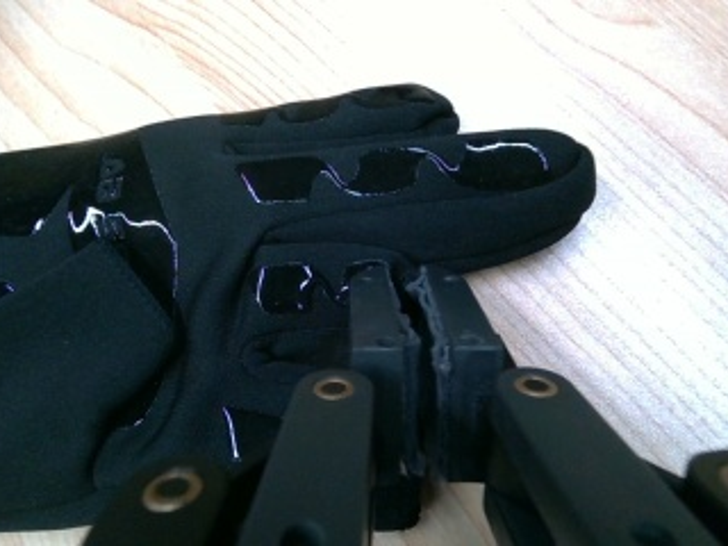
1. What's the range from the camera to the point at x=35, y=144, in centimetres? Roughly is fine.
Depth: 14 centimetres.
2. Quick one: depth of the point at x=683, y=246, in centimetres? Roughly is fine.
About 11 centimetres from the camera.
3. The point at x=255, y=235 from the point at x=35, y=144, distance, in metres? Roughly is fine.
Close to 0.10 metres.
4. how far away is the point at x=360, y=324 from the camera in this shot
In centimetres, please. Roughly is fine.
The depth is 8 centimetres.
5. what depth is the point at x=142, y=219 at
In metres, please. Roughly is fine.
0.10 metres.
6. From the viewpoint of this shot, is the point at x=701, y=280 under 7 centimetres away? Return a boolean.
False
